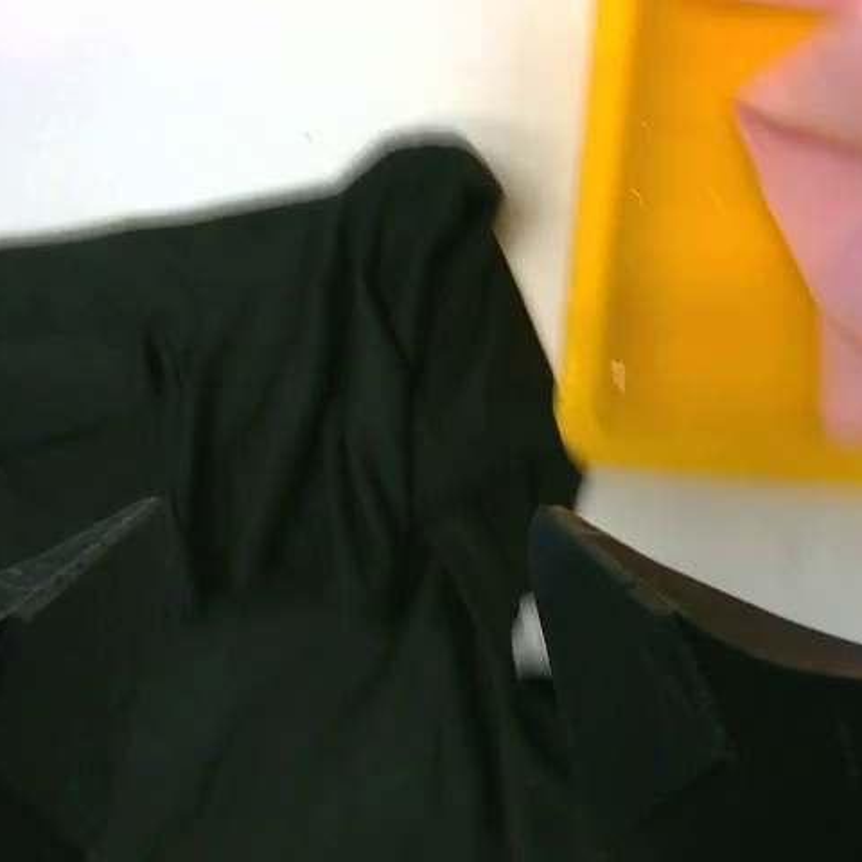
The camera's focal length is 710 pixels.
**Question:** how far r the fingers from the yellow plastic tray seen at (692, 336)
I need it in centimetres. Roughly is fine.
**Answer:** 17 centimeters

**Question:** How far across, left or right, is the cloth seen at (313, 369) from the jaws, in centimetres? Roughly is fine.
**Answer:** 2 centimeters to the left

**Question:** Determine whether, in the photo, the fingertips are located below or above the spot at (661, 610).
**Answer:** above

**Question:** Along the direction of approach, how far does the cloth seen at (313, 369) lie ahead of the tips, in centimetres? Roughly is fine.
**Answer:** 13 centimeters

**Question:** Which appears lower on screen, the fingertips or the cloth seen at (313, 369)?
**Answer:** the fingertips

